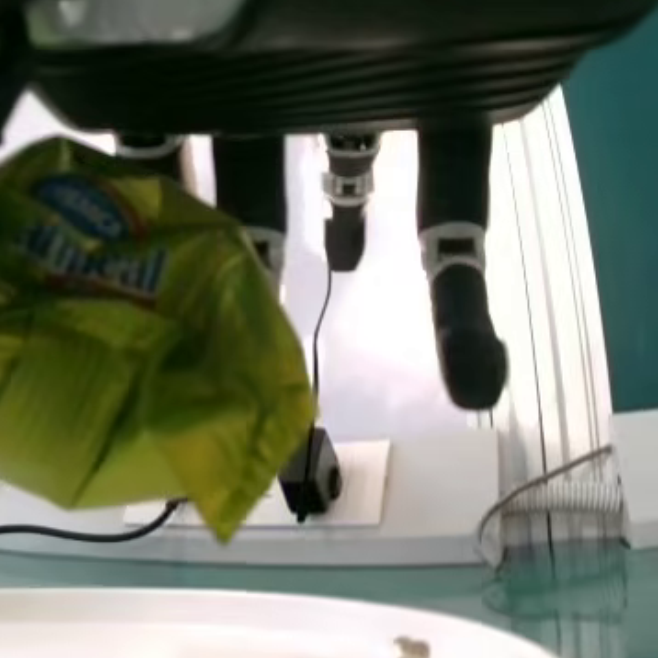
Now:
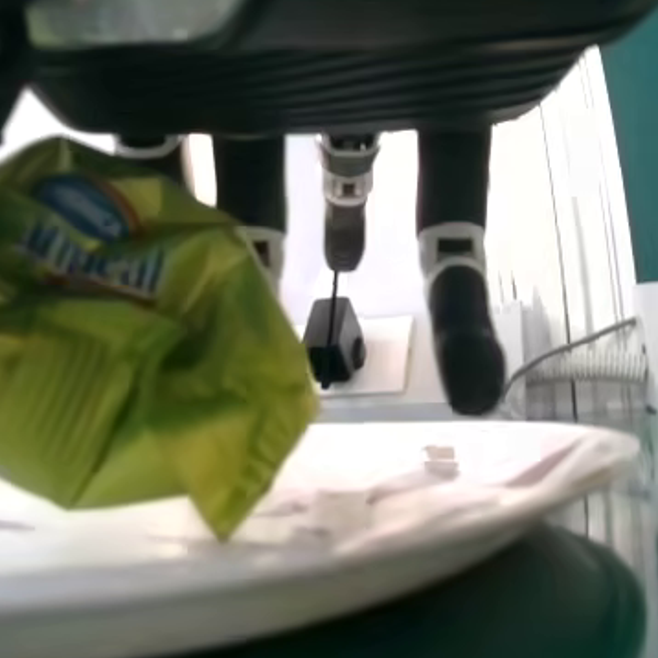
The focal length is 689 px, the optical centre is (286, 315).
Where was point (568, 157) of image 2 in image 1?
[546, 283]
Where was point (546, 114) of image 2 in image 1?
[525, 240]
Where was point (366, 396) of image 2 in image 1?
[342, 528]
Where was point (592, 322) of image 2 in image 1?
[568, 451]
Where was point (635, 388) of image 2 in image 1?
[610, 520]
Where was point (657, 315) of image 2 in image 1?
[632, 444]
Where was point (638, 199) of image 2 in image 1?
[615, 326]
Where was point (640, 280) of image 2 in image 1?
[616, 408]
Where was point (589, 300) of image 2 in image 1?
[564, 426]
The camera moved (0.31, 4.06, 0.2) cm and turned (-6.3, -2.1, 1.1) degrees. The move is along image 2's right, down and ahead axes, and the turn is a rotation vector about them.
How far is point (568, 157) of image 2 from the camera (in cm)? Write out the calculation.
Same point in image 1: (546, 283)
Lens distortion: too large to triangulate
Depth ≈ 54.9 cm
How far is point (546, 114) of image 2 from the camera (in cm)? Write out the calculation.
Same point in image 1: (525, 240)
Lens distortion: too large to triangulate
Depth ≈ 55.9 cm
